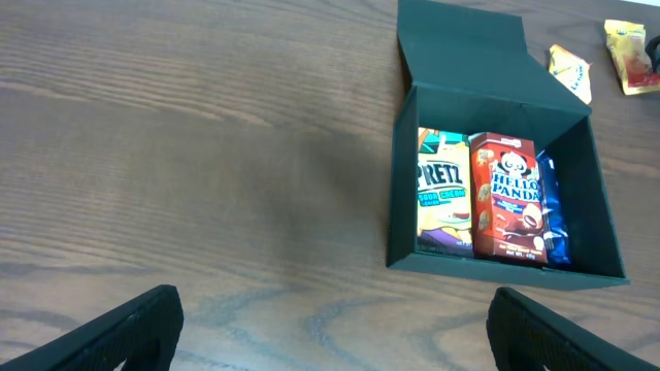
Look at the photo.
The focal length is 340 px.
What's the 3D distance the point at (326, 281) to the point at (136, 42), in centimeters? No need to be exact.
Straight line: 39 centimeters.

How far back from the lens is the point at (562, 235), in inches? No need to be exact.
Maybe 14 inches.

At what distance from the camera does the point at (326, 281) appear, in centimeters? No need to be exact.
34 centimeters from the camera.

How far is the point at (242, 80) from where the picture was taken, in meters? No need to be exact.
Close to 0.43 meters.

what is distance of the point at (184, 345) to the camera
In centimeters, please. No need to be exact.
Depth: 31 centimeters.

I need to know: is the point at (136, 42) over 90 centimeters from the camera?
No.

